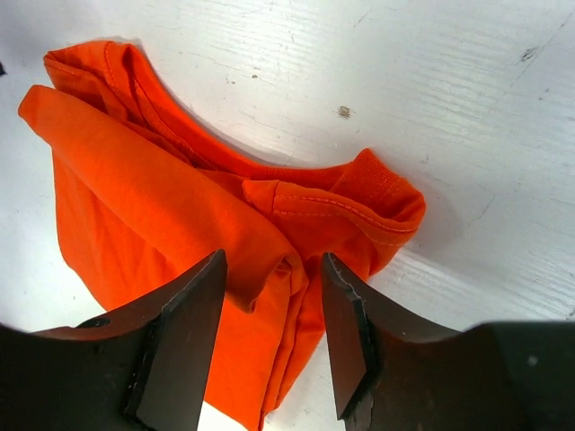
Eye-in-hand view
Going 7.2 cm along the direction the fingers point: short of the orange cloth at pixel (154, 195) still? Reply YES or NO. NO
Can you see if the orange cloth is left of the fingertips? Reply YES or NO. YES
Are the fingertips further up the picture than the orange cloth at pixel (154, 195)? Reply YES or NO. NO
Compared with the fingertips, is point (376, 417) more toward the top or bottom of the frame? bottom
